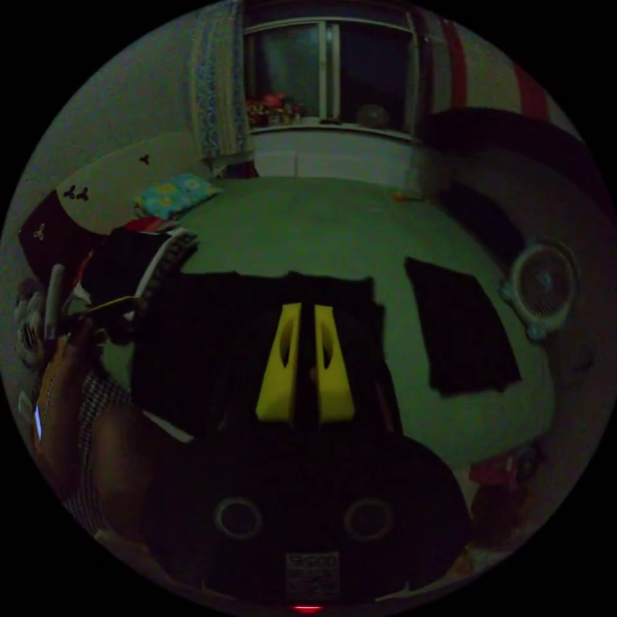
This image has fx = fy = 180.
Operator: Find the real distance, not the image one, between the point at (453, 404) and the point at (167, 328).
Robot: approximately 28.0 inches
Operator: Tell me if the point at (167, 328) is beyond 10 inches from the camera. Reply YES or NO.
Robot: YES
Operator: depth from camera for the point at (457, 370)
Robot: approximately 12.3 inches
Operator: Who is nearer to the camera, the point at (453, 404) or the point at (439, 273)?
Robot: the point at (453, 404)
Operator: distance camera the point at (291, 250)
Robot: approximately 22.5 inches
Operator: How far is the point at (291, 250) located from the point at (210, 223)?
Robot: approximately 21.2 inches
